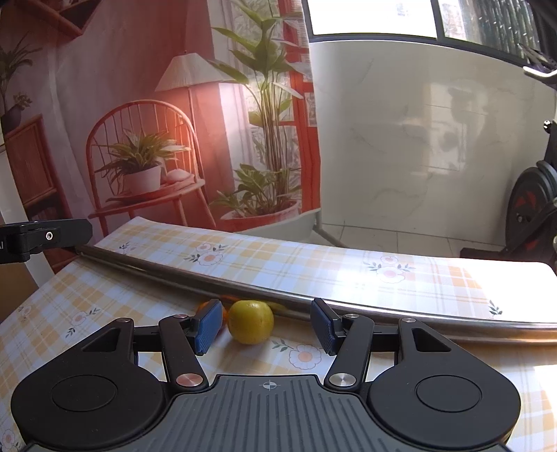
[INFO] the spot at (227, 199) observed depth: 39.4 inches
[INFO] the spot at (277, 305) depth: 10.6 inches
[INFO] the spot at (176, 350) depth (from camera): 2.8 inches
